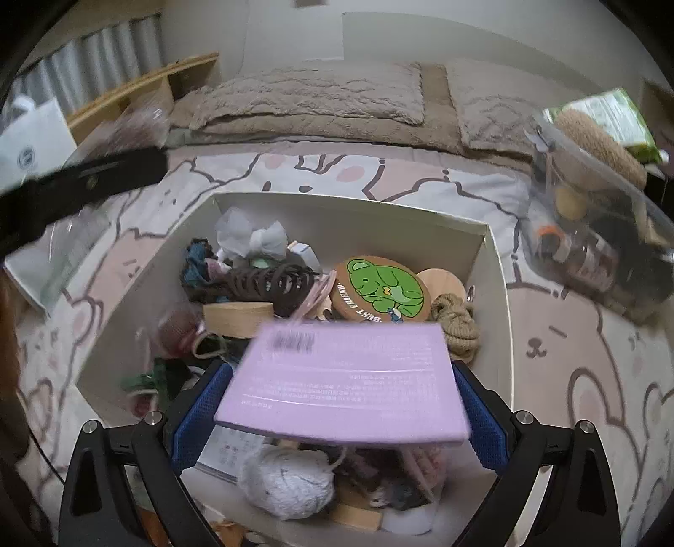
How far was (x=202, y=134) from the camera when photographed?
0.60 metres

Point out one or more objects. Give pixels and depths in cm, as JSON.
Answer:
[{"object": "white box", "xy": [497, 269], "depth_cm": 17.7}, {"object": "flat lilac packet", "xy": [346, 387], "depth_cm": 9.5}]

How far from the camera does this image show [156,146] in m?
0.08

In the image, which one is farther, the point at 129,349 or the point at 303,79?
the point at 303,79

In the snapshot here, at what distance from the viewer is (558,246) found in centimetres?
27.4

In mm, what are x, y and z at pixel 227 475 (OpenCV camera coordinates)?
(-88, 146, 152)

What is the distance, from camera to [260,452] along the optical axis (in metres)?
0.13

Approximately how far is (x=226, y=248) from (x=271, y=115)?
0.51 m

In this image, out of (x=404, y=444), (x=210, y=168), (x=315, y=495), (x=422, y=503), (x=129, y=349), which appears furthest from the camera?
(x=210, y=168)

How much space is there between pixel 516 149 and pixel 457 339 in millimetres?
602

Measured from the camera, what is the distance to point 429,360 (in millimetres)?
103

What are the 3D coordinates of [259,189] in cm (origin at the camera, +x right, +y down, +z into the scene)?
(-15.3, -18.9, 45.3)

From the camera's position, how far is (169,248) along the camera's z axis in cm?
22.6

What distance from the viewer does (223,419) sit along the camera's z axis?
8.3cm

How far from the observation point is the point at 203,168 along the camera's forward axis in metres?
0.52

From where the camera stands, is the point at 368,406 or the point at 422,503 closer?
the point at 368,406

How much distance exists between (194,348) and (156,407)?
7.1cm

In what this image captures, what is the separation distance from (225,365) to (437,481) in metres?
0.15
